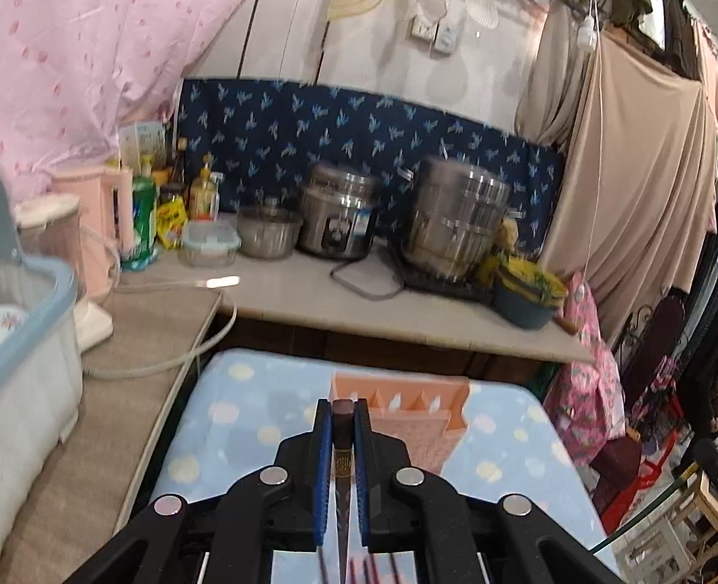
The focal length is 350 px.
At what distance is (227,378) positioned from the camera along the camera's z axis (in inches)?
21.22

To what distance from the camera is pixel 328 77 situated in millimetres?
1080

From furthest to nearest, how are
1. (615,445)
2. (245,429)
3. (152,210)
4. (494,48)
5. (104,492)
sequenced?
(494,48) → (615,445) → (152,210) → (245,429) → (104,492)

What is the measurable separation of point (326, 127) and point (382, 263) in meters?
0.498

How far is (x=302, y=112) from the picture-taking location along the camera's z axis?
1.037 m

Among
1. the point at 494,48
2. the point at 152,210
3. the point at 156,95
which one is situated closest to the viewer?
the point at 152,210

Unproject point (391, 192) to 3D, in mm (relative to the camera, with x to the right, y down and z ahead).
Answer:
(118, -358, 1201)

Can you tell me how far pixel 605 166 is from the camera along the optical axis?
1011 millimetres

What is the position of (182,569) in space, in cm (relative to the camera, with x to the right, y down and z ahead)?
(-3.3, 5.2, 4.4)

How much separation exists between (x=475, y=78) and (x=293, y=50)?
69.2cm

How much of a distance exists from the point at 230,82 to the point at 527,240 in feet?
3.923

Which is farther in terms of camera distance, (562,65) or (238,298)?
(562,65)

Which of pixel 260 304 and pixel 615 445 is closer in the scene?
pixel 260 304

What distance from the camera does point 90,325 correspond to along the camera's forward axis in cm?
42.5

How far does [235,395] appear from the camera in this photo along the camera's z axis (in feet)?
1.672

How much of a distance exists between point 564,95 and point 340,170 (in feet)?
3.138

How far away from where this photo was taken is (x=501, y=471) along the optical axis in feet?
1.546

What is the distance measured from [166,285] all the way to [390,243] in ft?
2.597

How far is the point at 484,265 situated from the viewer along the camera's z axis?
1.084m

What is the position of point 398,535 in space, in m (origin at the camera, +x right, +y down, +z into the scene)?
(0.009, 0.049, 0.057)

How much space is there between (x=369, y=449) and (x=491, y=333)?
0.833 m

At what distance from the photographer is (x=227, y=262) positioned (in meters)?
0.820

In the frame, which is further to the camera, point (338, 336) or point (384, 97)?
point (384, 97)
